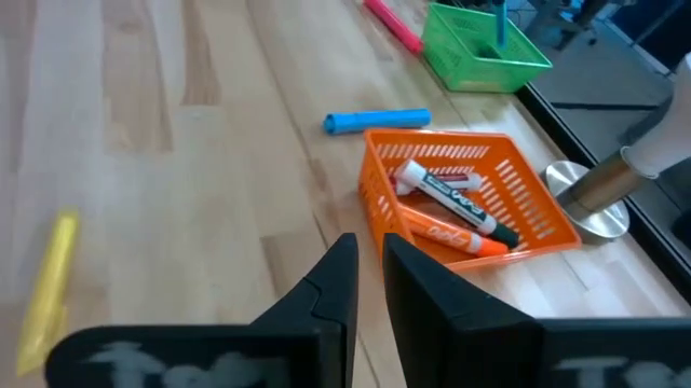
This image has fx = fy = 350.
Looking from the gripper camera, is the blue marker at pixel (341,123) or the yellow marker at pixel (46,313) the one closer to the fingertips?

yellow marker

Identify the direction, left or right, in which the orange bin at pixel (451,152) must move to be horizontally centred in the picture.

left

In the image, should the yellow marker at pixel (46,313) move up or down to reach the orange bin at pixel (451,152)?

up

